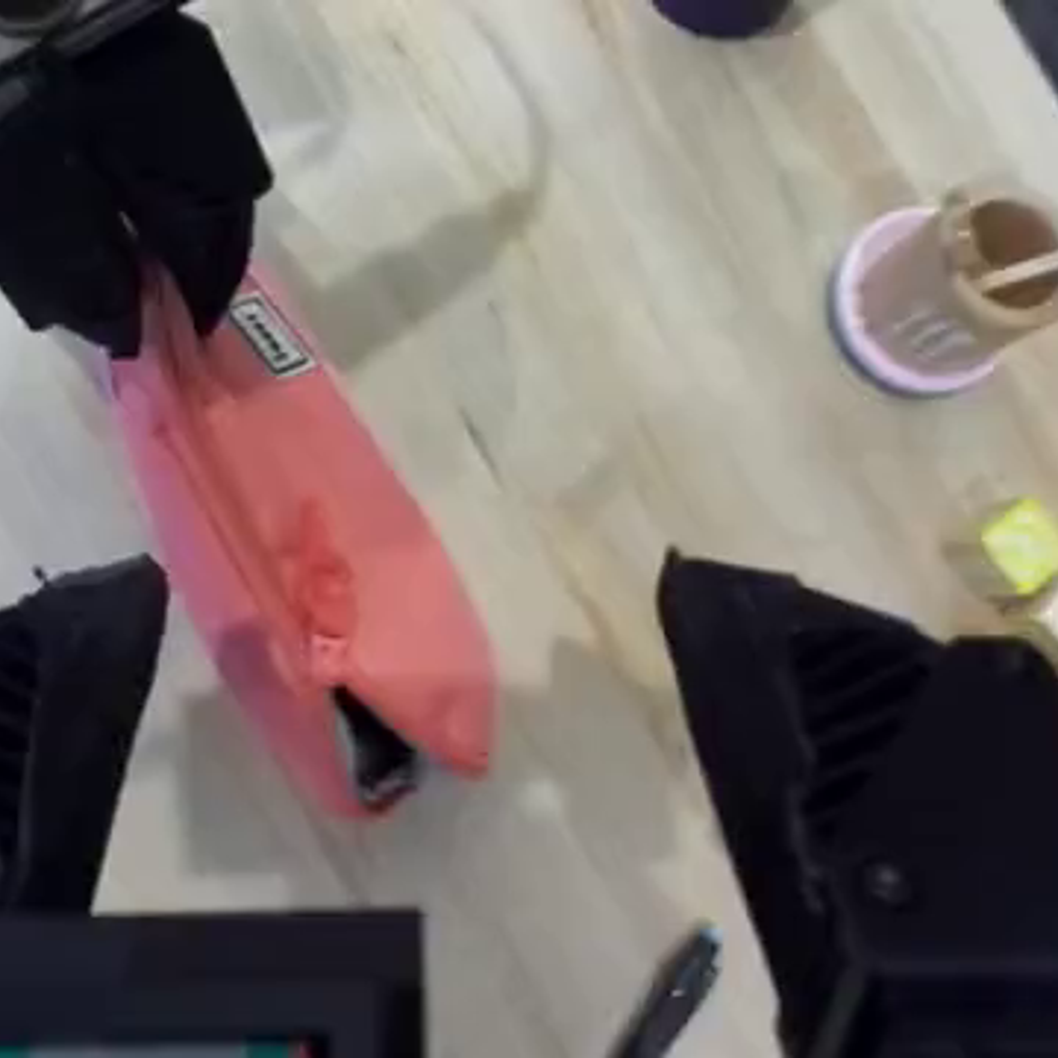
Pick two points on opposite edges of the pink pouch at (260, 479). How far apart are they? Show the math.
Actual size ≈ 18.4 cm
Endpoints: (152, 281), (416, 764)
Size in pixels = √((416 - 152)² + (764 - 281)²) = 550 px
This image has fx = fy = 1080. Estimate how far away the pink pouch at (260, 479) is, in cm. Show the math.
Distance from the camera = focal length · actual size / size in pixels = 1080 · 18.4 / 550 = 36.1 cm
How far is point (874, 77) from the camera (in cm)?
48.3
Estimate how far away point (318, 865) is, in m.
0.42
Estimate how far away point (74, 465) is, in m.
0.43
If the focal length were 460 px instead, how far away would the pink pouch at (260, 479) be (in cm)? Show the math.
Distance from the camera = focal length · actual size / size in pixels = 460 · 18.4 / 550 = 15.4 cm
